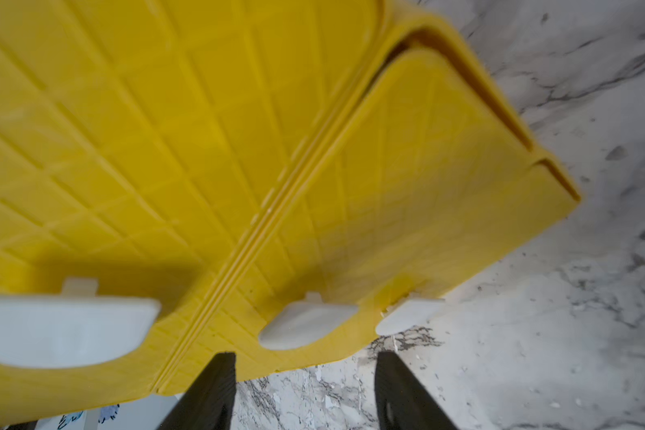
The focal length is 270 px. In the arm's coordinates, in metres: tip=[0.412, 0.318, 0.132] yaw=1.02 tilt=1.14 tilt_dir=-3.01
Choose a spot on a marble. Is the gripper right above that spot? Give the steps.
Marble: pixel (548, 355)
Going straight down, the gripper lands at: (465, 348)
Error right in the image: about 0.039 m
Error up in the image: about 0.000 m
Image right, in the arm's axes = (cos(yaw), sin(yaw)) = (cos(1.02), sin(1.02)) = (0.523, 0.852)
Image up, in the arm's axes = (-sin(yaw), cos(yaw)) = (-0.852, 0.523)
Move = error right * image right + error up * image up = 0.039 * (0.523, 0.852) + 0.000 * (-0.852, 0.523) = (0.020, 0.033) m
New position = tip + move = (0.412, 0.318) + (0.020, 0.033) = (0.432, 0.351) m
Length of the move = sqrt(0.020^2 + 0.033^2) = 0.039 m
Lined up (within 0.02 m)? 0.039 >= 0.02, so no
